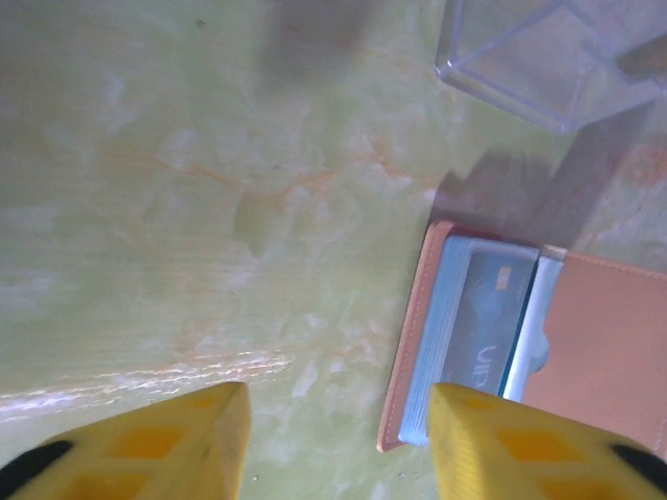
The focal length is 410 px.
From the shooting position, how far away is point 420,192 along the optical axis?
17.0 centimetres

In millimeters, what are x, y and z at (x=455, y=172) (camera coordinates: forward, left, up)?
(180, -54, 34)

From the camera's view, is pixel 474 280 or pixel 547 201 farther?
pixel 547 201

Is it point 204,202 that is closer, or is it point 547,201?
point 204,202

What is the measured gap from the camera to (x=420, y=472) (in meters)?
0.212

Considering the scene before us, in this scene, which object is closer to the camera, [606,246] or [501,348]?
[501,348]

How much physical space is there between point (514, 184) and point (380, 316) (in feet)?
0.332

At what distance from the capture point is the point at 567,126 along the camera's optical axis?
8.80 inches

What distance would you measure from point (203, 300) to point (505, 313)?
14.3 centimetres

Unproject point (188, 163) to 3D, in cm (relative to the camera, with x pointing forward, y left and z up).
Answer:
(11.4, 4.1, 2.4)

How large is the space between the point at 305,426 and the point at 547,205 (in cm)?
17.8

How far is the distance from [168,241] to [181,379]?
4.4 centimetres

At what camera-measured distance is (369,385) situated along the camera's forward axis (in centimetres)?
17.6

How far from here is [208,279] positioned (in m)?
0.124

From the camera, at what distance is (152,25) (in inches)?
4.02

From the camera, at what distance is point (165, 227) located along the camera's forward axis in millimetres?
114

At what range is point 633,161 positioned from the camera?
286 millimetres
